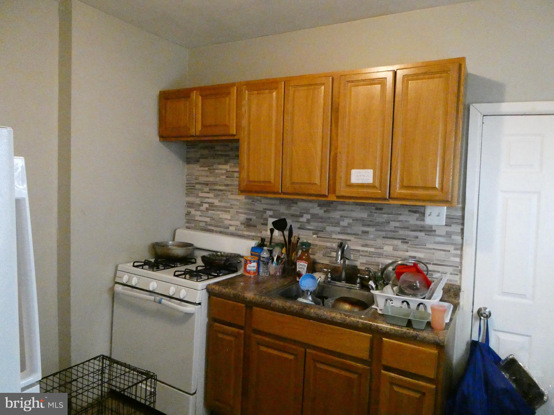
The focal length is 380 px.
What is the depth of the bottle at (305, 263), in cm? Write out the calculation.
Edge pixels: (301, 242), (299, 278)
Real size ≈ 25.0 cm
Size in the image = √((301 - 299)² + (278 - 242)²) = 36 px
Depth = focal length × real size / size in the image = 380 × 25.0 / 36 = 263.9 cm
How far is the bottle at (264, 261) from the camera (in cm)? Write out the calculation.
Edge pixels: (266, 246), (263, 275)
Real size ≈ 20.8 cm
Size in the image = √((266 - 263)² + (275 - 246)²) = 29 px
Depth = focal length × real size / size in the image = 380 × 20.8 / 29 = 272.6 cm
